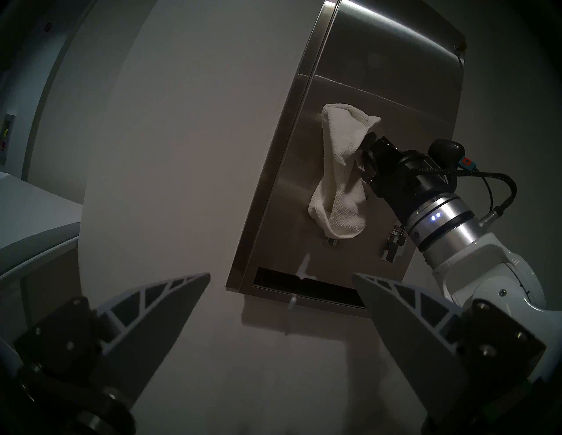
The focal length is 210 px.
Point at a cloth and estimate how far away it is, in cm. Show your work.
Pixel: (337, 176)
Edge pixels: (333, 238), (352, 106)
Span in the image = √((352 - 333)² + (238 - 106)²) = 133 px
Physical span ≈ 20.4 cm
Distance from the camera = focal length · physical span / span in the image = 210 · 20.4 / 133 = 32.2 cm
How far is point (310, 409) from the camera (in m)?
0.496
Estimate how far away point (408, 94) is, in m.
0.347
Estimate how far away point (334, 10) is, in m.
0.296
